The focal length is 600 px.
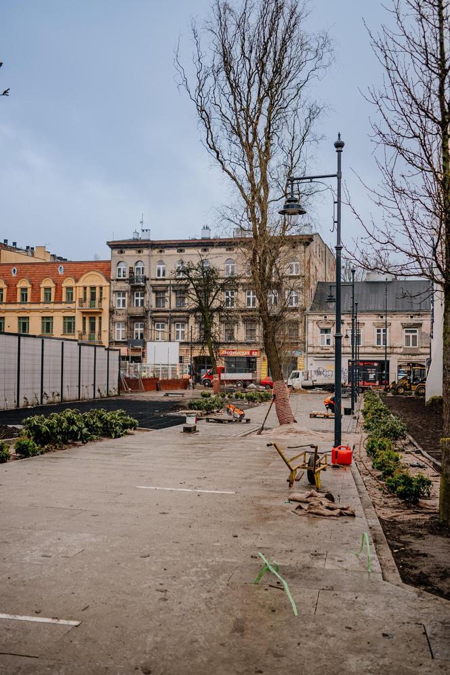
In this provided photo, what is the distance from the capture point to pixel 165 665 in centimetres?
400

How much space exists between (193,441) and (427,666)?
1335 cm

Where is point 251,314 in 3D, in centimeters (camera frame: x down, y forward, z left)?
(-241, 6203, -276)

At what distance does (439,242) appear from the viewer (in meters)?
7.46

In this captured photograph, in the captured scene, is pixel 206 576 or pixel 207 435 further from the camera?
pixel 207 435

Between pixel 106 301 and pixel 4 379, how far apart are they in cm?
3761

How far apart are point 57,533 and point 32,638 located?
272cm

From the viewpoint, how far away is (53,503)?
8.62 m

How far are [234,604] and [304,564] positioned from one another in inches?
49.3

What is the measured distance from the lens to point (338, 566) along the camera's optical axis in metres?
6.02

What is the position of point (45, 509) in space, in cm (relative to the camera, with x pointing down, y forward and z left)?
(235, 823, 246)

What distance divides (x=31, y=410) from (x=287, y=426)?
50.6ft

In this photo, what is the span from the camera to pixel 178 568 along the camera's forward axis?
588cm

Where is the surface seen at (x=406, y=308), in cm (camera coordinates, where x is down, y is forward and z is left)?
(-294, 6144, -1860)

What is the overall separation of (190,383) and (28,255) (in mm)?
31722

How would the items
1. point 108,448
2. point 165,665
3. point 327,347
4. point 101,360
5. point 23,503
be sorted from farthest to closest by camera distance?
1. point 327,347
2. point 101,360
3. point 108,448
4. point 23,503
5. point 165,665

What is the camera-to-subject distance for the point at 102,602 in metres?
5.01

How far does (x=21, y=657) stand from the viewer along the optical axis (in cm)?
408

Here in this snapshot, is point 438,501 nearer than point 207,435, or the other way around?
point 438,501

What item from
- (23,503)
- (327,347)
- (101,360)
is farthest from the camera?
(327,347)

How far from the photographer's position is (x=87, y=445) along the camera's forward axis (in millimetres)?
15398

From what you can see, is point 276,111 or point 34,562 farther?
point 276,111

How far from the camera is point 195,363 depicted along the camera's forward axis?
214 ft
